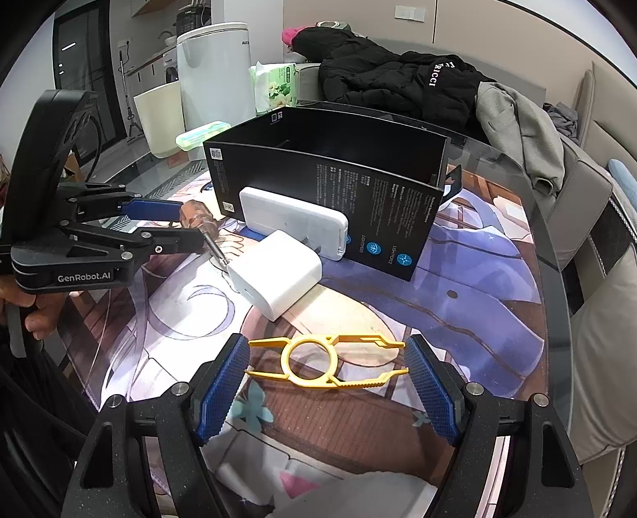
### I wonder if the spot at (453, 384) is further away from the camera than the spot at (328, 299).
No

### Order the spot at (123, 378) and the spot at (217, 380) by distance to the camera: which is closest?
spot at (217, 380)

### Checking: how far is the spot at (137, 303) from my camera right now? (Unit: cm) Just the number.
15.3

